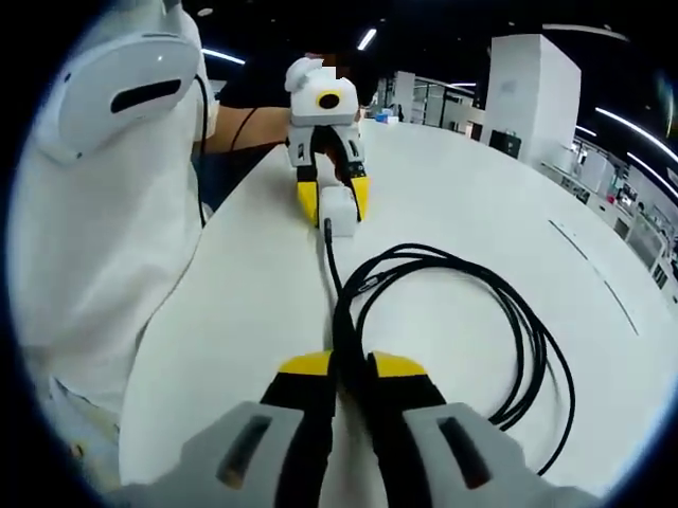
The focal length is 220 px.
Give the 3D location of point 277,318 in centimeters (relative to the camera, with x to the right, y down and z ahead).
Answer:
(-5.1, 4.2, 14.4)

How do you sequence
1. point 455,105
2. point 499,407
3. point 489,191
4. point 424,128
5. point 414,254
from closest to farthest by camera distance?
point 499,407 → point 414,254 → point 489,191 → point 424,128 → point 455,105

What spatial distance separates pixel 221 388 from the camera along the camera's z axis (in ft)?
0.324

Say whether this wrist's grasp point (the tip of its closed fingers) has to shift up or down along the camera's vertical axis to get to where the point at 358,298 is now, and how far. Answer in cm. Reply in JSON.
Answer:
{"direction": "up", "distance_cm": 2.5}

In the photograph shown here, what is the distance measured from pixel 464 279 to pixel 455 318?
0.047m

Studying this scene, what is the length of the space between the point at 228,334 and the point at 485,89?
3987 mm

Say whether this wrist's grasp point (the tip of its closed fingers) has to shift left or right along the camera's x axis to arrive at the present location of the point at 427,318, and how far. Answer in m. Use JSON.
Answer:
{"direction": "right", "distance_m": 0.043}

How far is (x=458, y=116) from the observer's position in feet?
14.411

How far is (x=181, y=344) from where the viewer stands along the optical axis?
4.55 inches

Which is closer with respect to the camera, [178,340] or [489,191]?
[178,340]

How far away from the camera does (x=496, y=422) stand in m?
0.083

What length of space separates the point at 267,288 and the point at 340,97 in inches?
7.80

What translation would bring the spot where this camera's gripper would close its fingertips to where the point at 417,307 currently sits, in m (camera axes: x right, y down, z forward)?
(0.037, -0.018, 0.029)

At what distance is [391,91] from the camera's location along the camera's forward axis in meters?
4.652

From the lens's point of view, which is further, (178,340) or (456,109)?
(456,109)

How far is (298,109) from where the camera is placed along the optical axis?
0.193 m

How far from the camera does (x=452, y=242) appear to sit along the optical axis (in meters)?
0.224

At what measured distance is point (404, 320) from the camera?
0.484ft

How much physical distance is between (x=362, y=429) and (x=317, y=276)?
4.70 inches

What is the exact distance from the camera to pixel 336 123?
220mm

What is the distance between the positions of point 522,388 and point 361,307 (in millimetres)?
134

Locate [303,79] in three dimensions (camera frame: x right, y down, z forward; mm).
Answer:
(-51, -188, 177)

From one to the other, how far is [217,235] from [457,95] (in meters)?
6.325

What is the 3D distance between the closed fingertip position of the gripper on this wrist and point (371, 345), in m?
0.004

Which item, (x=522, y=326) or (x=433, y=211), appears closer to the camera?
(x=522, y=326)

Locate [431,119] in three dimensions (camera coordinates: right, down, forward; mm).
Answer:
(2153, -3727, 4902)

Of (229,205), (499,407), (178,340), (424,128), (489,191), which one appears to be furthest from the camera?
(424,128)
